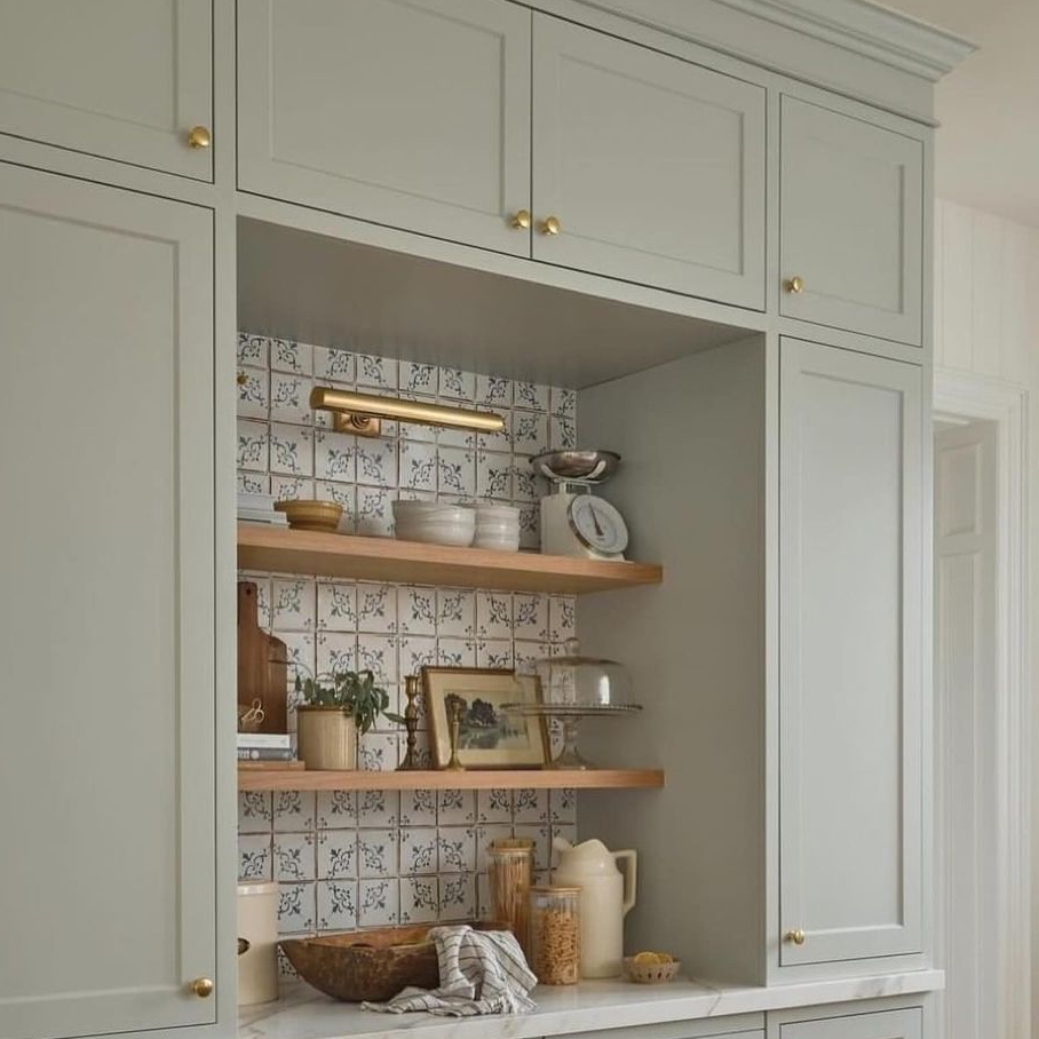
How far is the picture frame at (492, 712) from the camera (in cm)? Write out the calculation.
Edges: (426, 718), (541, 718)
Real span ≈ 23.9 cm
Span in pixels = 541 - 426 = 115 px
Focal length ≈ 1470 px
Depth = focal length × real span / span in pixels = 1470 × 23.9 / 115 = 305.5 cm
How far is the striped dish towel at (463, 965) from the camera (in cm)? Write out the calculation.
Edges: (364, 1004), (529, 1010)
Real span ≈ 28.5 cm
Span in pixels = √((529 - 364)² + (1010 - 1004)²) = 165 px
Depth = focal length × real span / span in pixels = 1470 × 28.5 / 165 = 253.9 cm
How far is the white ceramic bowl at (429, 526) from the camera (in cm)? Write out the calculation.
Edges: (392, 517), (476, 526)
Real span ≈ 15.8 cm
Span in pixels = √((476 - 392)² + (526 - 517)²) = 84 px
Depth = focal length × real span / span in pixels = 1470 × 15.8 / 84 = 276.5 cm
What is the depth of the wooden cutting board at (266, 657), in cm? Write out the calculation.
Edges: (256, 584), (255, 732)
Real span ≈ 27.1 cm
Span in pixels = √((256 - 255)² + (732 - 584)²) = 148 px
Depth = focal length × real span / span in pixels = 1470 × 27.1 / 148 = 269.2 cm
